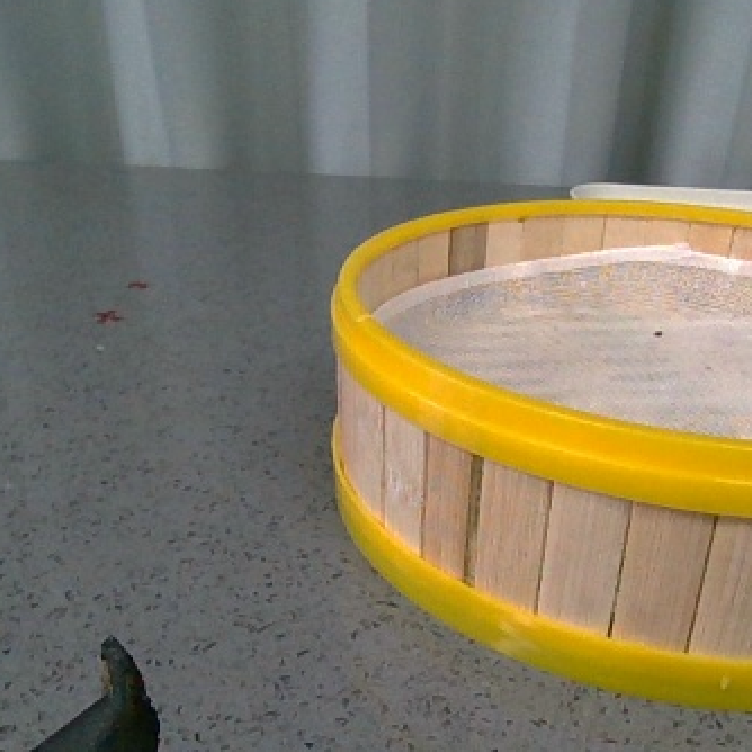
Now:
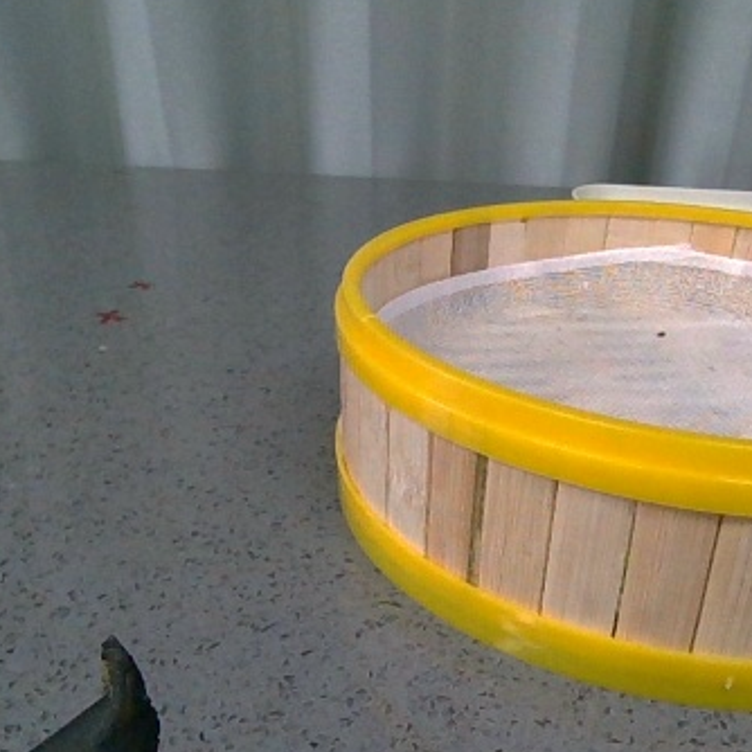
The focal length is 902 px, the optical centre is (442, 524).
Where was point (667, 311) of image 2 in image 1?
[664, 311]
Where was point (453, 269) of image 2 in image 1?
[450, 268]
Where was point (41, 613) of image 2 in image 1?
[37, 614]
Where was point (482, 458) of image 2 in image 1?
[478, 458]
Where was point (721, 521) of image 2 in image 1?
[716, 521]
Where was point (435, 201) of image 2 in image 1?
[433, 200]
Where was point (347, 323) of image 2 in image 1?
[343, 323]
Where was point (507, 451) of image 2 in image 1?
[503, 451]
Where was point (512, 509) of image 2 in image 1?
[507, 510]
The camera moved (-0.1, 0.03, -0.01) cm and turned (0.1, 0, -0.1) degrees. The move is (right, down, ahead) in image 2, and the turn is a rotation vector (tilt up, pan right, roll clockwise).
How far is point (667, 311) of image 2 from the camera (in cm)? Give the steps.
Match in image 1: (664, 311)
Lens distortion: small
With the camera's turn undone = (664, 311) rotated by (-0.1, 0, 0.1) degrees = (664, 313)
Shift in x = 664 - 667 = -3 px, too small to triangulate
Depth ~ 35.6 cm
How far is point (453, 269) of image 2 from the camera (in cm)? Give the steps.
Match in image 1: (450, 268)
Lens distortion: small
With the camera's turn undone = (450, 268) rotated by (-0.1, 0, 0.1) degrees = (450, 270)
Shift in x = 450 - 453 = -3 px, too small to triangulate
Depth ~ 33.5 cm
